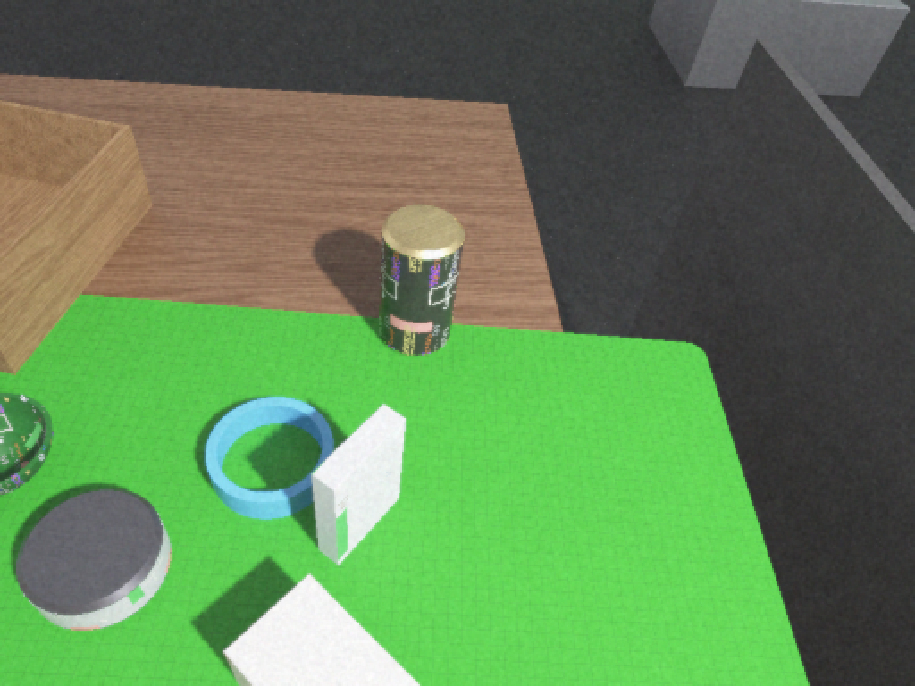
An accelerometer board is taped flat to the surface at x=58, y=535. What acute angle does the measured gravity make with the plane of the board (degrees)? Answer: 90°
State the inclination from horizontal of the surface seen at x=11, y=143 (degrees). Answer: 90°
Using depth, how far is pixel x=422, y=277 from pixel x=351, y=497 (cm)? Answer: 19 cm
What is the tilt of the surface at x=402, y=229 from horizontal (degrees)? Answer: 0°
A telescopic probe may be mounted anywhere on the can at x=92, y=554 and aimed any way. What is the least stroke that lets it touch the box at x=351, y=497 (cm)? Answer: 10 cm
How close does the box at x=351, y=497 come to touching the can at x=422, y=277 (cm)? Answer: 13 cm
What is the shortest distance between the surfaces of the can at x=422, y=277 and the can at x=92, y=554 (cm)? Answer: 23 cm
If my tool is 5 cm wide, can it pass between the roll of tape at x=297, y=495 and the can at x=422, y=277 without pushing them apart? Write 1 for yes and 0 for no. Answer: 1
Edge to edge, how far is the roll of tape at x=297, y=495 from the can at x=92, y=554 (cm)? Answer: 4 cm
